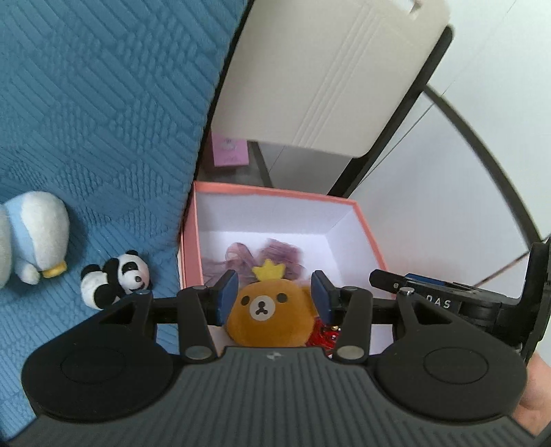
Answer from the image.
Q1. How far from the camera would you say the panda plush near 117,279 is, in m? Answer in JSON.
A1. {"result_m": 0.304}

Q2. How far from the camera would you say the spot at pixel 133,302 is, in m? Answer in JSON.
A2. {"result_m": 0.087}

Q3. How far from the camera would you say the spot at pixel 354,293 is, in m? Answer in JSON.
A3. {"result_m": 0.105}

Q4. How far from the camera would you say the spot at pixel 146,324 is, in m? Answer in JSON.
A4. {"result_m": 0.076}

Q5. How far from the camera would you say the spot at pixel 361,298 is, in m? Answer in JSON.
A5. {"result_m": 0.098}

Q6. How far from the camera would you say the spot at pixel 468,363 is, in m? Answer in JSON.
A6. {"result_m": 0.047}

